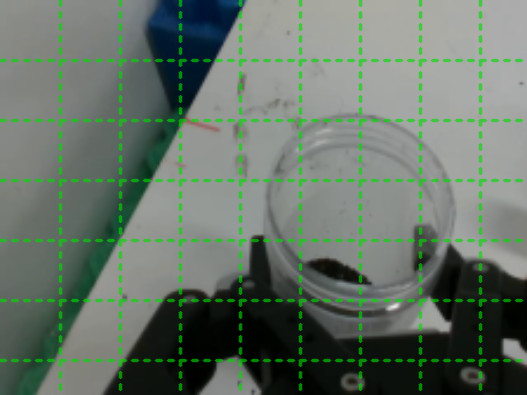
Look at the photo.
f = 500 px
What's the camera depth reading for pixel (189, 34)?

~56.8 cm

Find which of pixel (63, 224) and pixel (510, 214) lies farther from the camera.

Pixel (63, 224)

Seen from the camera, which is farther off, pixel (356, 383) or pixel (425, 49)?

Pixel (425, 49)

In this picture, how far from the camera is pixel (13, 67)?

~41.5 cm

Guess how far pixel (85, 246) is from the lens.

~58.4 cm

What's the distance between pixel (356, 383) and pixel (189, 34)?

~53.4 cm

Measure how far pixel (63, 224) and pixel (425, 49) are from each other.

~40.1 cm

